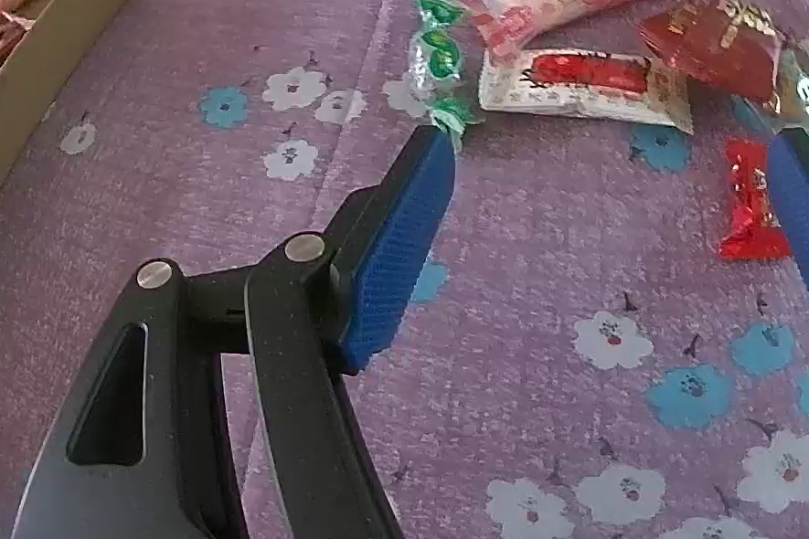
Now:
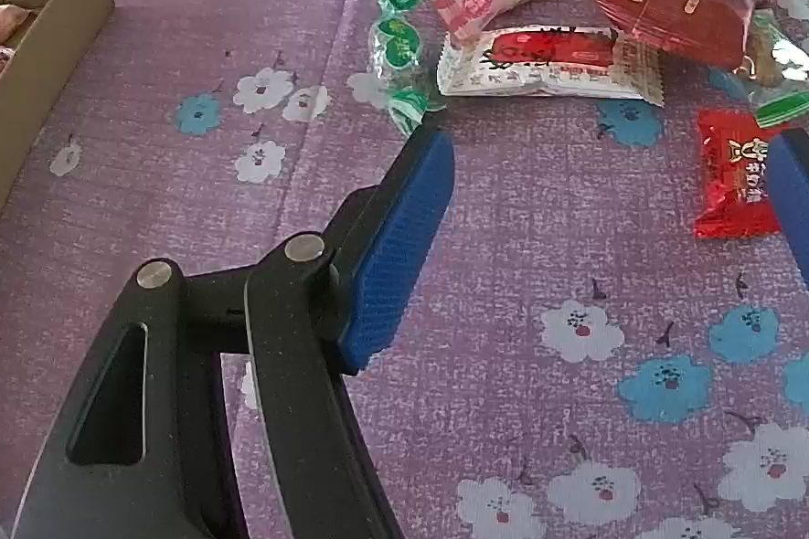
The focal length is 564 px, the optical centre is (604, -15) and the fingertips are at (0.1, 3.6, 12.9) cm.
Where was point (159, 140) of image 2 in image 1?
[183, 128]
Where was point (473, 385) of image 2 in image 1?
[507, 388]
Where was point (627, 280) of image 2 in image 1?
[656, 294]
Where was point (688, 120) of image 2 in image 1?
[714, 148]
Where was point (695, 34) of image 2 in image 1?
[729, 68]
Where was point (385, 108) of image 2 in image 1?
[423, 117]
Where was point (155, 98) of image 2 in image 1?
[180, 85]
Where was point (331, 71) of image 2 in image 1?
[366, 76]
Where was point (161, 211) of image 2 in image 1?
[183, 201]
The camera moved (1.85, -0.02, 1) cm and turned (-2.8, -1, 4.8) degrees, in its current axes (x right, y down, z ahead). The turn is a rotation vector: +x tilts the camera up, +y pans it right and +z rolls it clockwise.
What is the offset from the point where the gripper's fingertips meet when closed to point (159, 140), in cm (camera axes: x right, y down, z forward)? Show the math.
Same point in image 1: (183, 128)
Lens distortion: too large to triangulate
Estimated depth: about 16.0 cm
Right of the camera: about -17.1 cm
Down from the camera: about 6.0 cm
Offset = (right, down, depth) - fingertips = (-17.1, 6.0, 16.0) - (0.1, 3.6, 12.9) = (-17.2, 2.4, 3.1) cm
Is that point where the fingertips would close? no
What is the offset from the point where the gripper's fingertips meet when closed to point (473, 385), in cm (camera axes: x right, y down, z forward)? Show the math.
Same point in image 1: (507, 388)
Lens distortion: too large to triangulate
Estimated depth: about 11.4 cm
Right of the camera: about -3.3 cm
Down from the camera: about 10.2 cm
Offset = (right, down, depth) - fingertips = (-3.3, 10.2, 11.4) - (0.1, 3.6, 12.9) = (-3.4, 6.6, -1.5) cm
Is that point where the fingertips would close? no
